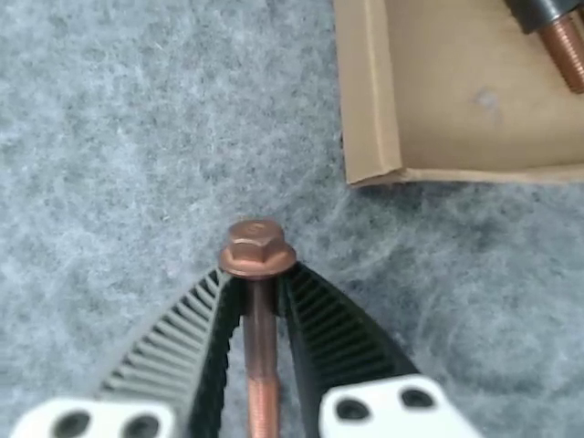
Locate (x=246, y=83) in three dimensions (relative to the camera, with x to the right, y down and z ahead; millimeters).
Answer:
(-16, -48, 145)

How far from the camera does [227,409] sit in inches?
5.55

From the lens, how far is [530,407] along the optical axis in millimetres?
155

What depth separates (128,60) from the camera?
0.461ft

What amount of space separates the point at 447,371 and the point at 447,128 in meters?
0.09

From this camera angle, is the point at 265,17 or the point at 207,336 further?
the point at 265,17

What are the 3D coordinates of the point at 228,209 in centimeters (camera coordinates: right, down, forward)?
(-2.2, -0.4, 14.2)

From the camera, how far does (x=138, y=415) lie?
7.1 cm

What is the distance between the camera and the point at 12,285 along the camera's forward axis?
0.13m

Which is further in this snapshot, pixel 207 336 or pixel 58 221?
pixel 58 221

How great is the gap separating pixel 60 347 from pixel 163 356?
0.07m

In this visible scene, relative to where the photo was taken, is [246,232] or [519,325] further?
[519,325]

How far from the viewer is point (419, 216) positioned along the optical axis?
0.15 m

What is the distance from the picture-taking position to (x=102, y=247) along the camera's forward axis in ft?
0.45

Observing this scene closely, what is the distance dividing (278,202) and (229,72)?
0.05 meters

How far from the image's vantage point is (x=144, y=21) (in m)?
0.14

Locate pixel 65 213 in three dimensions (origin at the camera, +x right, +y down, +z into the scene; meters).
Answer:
(-0.075, -0.002, 0.136)

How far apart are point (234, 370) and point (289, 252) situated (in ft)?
0.17

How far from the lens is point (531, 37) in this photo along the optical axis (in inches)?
6.14

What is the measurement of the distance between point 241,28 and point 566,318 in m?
0.16

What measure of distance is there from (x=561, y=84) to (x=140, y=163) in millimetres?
158
